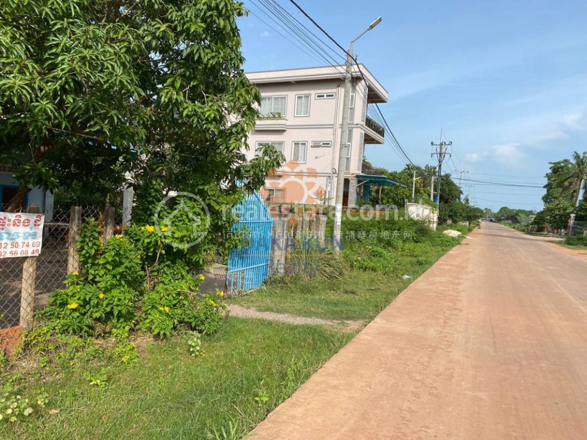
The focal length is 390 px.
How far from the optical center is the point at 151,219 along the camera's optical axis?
15.0 ft

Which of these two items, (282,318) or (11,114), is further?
(282,318)

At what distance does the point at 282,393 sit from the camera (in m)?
3.46

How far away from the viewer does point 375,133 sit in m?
28.2

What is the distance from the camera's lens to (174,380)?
3555mm

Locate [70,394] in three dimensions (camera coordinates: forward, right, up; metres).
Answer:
(3.13, -1.78, -1.39)

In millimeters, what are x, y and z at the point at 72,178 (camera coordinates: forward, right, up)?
(4957, -2782, 522)

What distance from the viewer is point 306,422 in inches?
117

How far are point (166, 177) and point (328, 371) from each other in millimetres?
2964

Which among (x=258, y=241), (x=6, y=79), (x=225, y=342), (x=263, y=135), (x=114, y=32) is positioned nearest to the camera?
(x=6, y=79)

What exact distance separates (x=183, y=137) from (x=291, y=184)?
22296 mm

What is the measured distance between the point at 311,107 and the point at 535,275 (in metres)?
18.1

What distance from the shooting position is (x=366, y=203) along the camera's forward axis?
1016 inches

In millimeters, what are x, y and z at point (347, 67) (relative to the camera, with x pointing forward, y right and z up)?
(11273, 1548, 4362)

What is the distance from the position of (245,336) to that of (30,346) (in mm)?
2245

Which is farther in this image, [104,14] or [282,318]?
[282,318]

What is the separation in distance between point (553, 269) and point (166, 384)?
15694 mm

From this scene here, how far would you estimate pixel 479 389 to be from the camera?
151 inches

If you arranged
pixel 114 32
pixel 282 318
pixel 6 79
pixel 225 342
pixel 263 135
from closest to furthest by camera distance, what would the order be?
pixel 6 79, pixel 114 32, pixel 225 342, pixel 282 318, pixel 263 135

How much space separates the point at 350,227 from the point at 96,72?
13.1 metres

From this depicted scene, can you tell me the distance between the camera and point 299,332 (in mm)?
5266

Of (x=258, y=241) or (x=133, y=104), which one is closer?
(x=133, y=104)

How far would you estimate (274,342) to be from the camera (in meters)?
4.78
